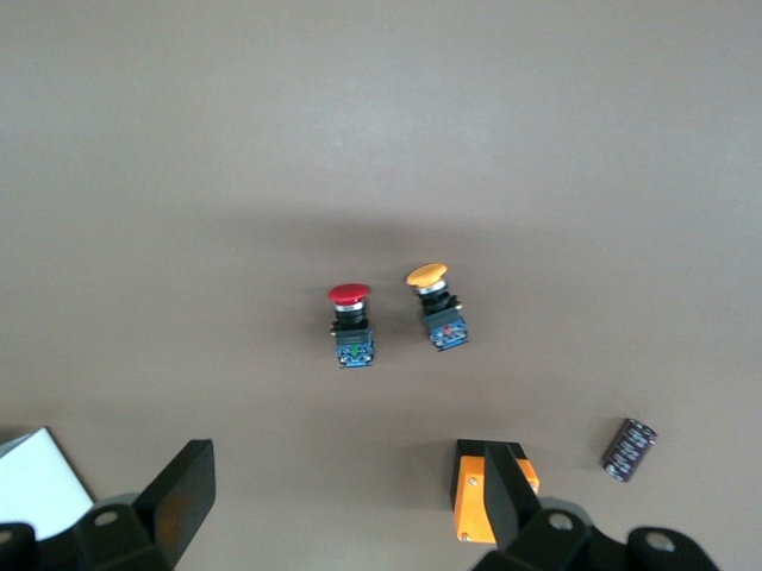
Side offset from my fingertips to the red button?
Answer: 1.7 centimeters left
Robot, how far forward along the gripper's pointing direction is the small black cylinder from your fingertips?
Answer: 30.1 centimeters
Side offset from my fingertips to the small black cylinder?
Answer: 27.1 centimeters right
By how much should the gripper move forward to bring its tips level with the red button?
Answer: 28.3 centimeters
